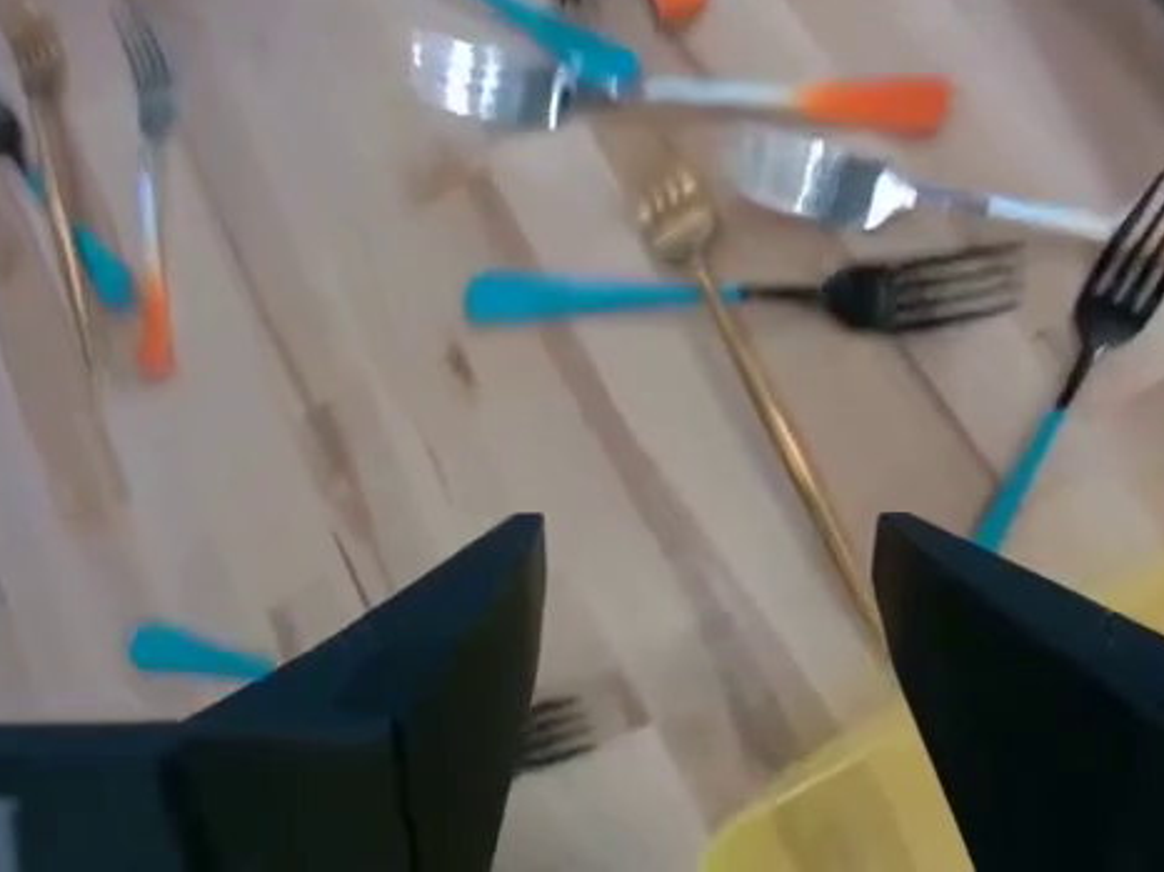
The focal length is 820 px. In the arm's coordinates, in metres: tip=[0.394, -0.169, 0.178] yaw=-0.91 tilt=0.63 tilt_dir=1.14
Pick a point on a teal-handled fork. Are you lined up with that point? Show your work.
Teal-handled fork: at (1142, 261)
Going straight down, the gripper lands at: (854, 571)
Offset right in the image ≈ 0.095 m
Offset up in the image ≈ 0.097 m
Image right, in the arm's axes = (cos(yaw), sin(yaw)) = (cos(-0.91), sin(-0.91)) = (0.614, -0.790)
Image up, in the arm's axes = (-sin(yaw), cos(yaw)) = (0.790, 0.614)
Move = offset right × image right + offset up × image up = 0.095 × (0.614, -0.790) + 0.097 × (0.790, 0.614) = (0.135, -0.015) m
Goal = tip + move = (0.394, -0.169) + (0.135, -0.015) = (0.529, -0.184) m
Distance to move = √(0.135² + (-0.015)²) = 0.136 m
Lined up (within 0.02 m)? 0.136 ≥ 0.02, so no
